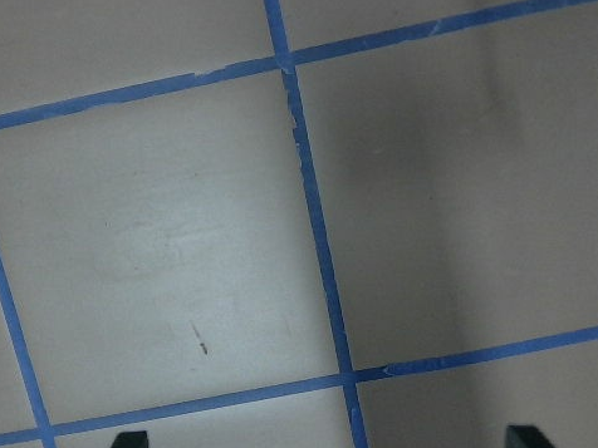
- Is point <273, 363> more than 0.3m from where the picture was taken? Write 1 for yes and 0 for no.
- 1
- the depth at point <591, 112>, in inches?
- ~16.2in.
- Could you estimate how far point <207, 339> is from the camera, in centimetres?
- ~43.9cm.
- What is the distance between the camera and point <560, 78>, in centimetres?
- ~40.7cm.
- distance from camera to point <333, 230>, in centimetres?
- ~42.5cm.
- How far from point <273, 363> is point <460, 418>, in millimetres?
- ~150mm.
